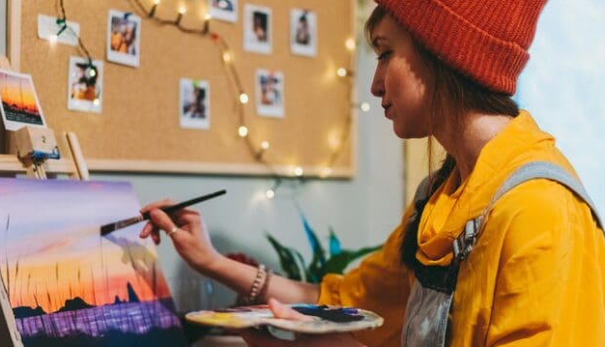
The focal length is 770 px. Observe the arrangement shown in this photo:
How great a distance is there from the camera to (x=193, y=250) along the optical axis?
1.55m

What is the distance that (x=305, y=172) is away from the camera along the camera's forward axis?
2.18 meters

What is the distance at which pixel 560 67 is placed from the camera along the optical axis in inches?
83.9

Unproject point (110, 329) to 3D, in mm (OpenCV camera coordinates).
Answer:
(-337, 274, 1348)

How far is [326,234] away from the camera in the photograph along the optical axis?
2.28m

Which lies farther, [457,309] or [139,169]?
[139,169]

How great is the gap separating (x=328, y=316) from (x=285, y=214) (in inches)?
40.2

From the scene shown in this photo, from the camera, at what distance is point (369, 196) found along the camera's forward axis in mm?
2418

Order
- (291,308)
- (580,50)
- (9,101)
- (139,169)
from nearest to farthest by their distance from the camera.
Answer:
1. (291,308)
2. (9,101)
3. (139,169)
4. (580,50)

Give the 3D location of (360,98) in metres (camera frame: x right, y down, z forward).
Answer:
(0.18, -0.23, 2.38)

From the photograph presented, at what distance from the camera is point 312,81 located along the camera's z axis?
2.22 metres

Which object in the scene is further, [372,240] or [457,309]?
[372,240]

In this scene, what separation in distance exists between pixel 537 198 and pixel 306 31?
119cm

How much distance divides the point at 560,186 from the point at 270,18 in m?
1.12

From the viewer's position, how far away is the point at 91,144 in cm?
167

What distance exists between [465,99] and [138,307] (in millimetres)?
699

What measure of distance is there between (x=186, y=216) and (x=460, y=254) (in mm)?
598

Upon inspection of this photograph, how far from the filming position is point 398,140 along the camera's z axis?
7.94ft

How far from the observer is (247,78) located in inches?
79.5

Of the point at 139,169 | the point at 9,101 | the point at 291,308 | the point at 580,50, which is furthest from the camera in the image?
the point at 580,50

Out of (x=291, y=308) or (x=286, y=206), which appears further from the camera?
(x=286, y=206)

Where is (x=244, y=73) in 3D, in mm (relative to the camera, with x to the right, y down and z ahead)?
(-151, -261, 2013)

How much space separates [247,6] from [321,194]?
1.92 ft
